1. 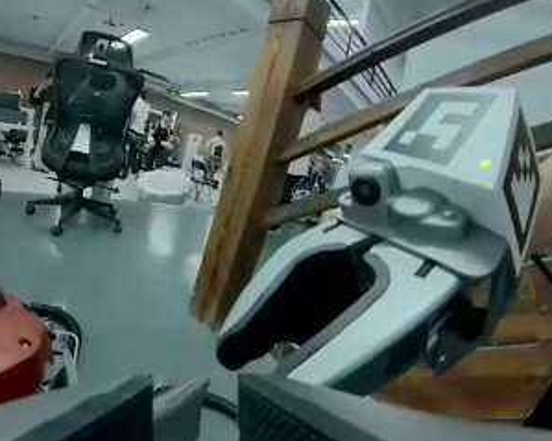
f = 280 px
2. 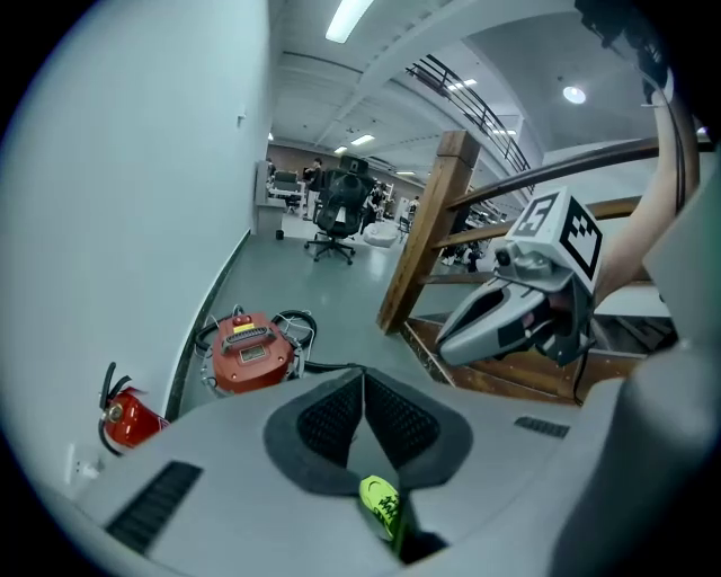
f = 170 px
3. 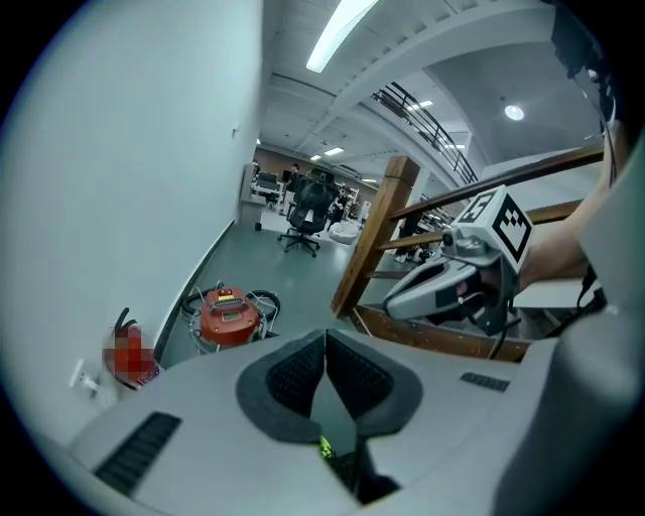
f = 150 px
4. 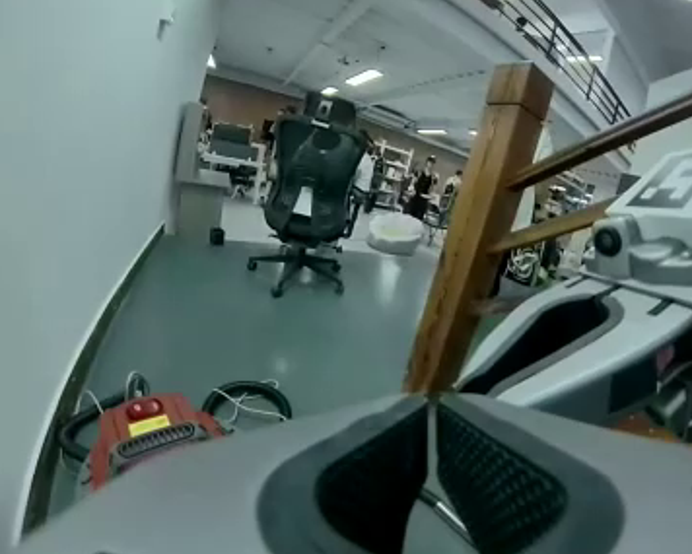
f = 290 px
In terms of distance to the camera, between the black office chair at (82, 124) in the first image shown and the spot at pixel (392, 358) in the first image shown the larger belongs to the black office chair at (82, 124) in the first image shown.
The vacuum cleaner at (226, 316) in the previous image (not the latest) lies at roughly 46.7 centimeters from the camera.
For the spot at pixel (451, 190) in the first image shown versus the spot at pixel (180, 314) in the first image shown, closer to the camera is the spot at pixel (451, 190) in the first image shown.
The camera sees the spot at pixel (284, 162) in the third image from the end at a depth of 480.2 centimeters.
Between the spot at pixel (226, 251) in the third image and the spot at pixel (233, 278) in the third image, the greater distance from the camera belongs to the spot at pixel (226, 251) in the third image.
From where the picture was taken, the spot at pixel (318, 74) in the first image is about 85.6 centimeters away.
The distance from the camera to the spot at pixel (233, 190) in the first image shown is 96.8 centimeters.
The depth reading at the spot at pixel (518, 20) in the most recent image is 251.4 centimeters.
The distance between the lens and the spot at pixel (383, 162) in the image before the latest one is 419.9 centimeters.
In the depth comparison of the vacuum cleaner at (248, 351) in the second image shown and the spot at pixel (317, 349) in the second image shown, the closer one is the vacuum cleaner at (248, 351) in the second image shown.
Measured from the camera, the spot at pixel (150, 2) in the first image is 314.1 centimeters away.
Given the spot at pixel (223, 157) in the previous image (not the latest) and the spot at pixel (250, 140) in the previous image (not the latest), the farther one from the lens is the spot at pixel (250, 140) in the previous image (not the latest).
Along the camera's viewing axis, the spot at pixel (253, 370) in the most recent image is 118.8 centimeters out.
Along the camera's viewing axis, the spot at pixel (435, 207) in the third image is 67.3 centimeters out.
